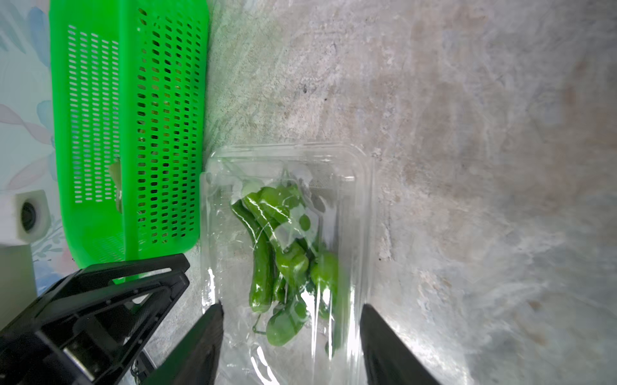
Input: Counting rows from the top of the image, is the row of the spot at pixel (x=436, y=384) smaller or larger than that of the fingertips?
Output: The row number is larger for the spot at pixel (x=436, y=384).
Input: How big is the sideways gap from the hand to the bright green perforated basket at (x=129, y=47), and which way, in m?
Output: Roughly 0.144 m to the left for the bright green perforated basket at (x=129, y=47).
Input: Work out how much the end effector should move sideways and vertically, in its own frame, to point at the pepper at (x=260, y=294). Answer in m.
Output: To line the gripper up with the pepper at (x=260, y=294) in its own frame, it should move 0.029 m to the left and 0.058 m down.
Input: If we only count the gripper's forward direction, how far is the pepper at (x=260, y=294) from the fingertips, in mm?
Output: About 58 mm, forward only.
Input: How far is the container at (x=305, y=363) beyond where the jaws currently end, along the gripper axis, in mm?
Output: Looks like 55 mm.
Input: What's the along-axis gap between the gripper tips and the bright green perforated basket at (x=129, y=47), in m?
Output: Looks like 0.154 m.
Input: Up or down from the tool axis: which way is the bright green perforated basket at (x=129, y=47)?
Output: To aim directly at the bright green perforated basket at (x=129, y=47), the end effector must shift, in its own frame, up.
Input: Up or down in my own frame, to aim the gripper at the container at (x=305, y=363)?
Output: In the gripper's own frame, the vertical direction toward the container at (x=305, y=363) is down.
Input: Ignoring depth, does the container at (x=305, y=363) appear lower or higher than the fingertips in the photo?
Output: The container at (x=305, y=363) is lower in the photo.
